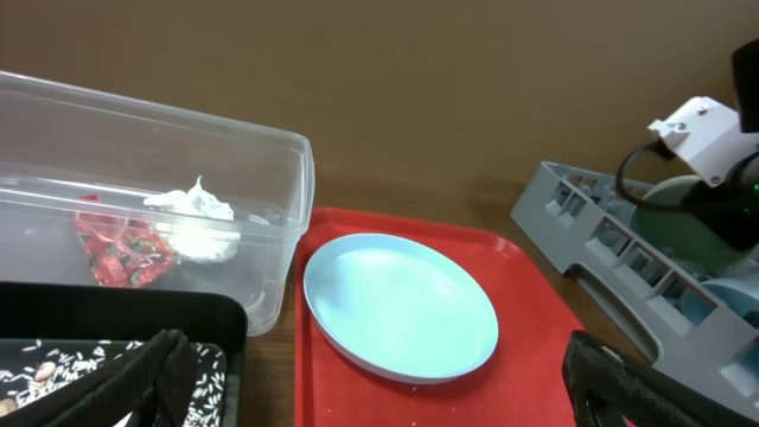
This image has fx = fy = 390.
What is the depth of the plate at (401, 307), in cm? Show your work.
Actual size: about 18.2 cm
Edges: (307, 263), (490, 354)
Size in the image = sqrt((490 - 307)^2 + (354 - 263)^2) = 204 px
Depth = focal length * actual size / size in the image = 390 * 18.2 / 204 = 34.8 cm
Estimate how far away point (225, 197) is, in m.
0.422
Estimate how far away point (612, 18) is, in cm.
58.3
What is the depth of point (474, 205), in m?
0.638
